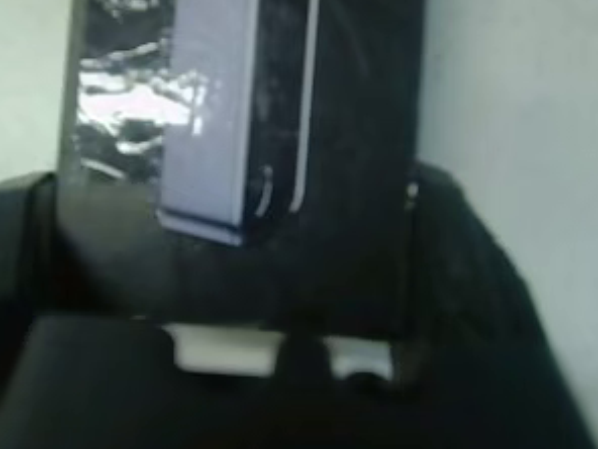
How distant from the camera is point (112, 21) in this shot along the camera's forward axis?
0.10 m

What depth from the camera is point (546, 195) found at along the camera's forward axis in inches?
4.96

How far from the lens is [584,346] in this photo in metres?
0.12

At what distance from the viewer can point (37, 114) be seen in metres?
0.12

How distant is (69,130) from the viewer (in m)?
0.10

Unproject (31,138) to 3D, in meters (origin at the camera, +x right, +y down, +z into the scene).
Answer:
(-0.053, -0.017, 0.115)

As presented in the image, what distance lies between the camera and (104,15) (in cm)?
10.0

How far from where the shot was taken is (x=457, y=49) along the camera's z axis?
0.415ft

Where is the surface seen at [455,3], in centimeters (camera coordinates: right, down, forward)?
(3.3, -4.7, 12.7)

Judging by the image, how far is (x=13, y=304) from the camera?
0.245ft

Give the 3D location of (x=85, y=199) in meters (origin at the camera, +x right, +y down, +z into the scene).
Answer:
(-0.035, -0.004, 0.096)

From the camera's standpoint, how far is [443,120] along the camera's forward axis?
12.5 cm
